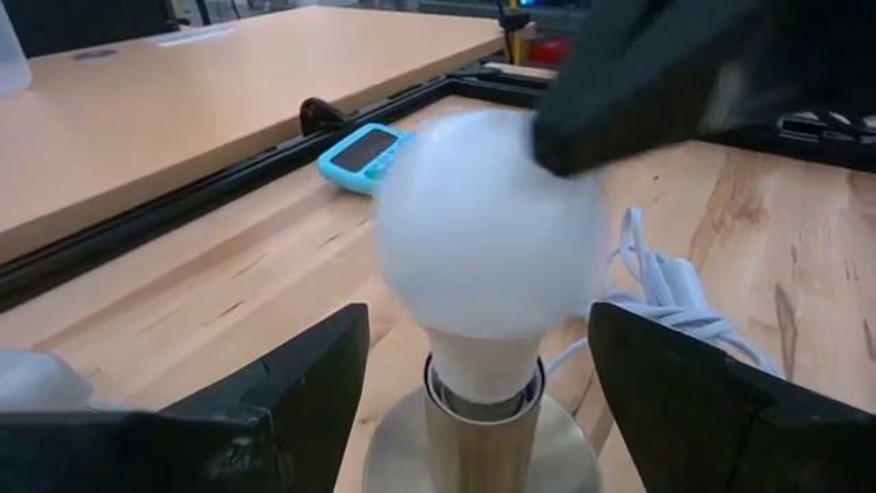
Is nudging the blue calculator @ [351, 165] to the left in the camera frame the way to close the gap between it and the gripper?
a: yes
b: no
b
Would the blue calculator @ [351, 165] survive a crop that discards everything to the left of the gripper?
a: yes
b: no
b
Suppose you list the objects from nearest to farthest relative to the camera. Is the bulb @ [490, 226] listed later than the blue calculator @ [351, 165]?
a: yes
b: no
b
